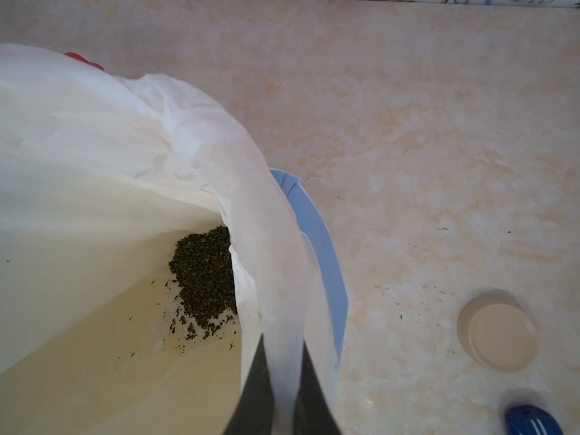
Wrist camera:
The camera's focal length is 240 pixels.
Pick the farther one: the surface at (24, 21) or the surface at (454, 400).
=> surface at (24, 21)
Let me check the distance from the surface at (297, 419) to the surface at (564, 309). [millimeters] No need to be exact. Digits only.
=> 457
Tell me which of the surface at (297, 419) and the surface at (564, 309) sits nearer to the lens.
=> surface at (297, 419)
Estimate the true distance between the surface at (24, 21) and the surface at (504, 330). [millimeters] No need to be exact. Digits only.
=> 955
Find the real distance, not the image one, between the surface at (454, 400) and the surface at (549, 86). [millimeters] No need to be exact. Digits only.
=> 431
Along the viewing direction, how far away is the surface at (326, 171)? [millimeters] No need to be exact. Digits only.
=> 378
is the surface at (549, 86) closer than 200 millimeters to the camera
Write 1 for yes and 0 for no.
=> 0
